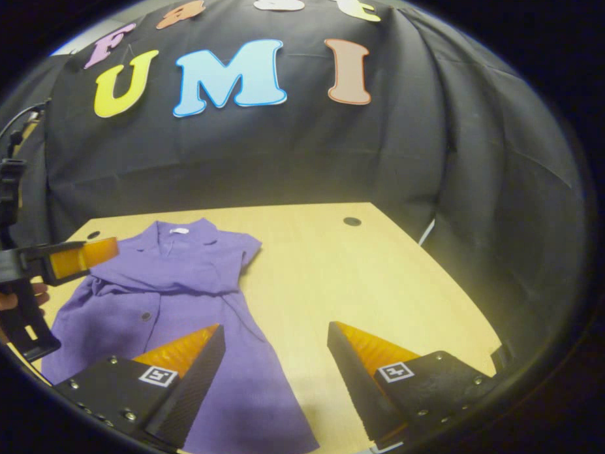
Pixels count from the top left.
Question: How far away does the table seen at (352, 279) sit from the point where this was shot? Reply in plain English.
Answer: 40.1 cm or so.

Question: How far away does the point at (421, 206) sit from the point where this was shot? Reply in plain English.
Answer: 72.5 cm or so.

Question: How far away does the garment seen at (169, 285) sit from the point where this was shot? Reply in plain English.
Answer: 29.0 cm or so.

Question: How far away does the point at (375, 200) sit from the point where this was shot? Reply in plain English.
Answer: 74.7 cm or so.

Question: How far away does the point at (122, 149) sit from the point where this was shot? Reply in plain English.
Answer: 48.1 cm or so.

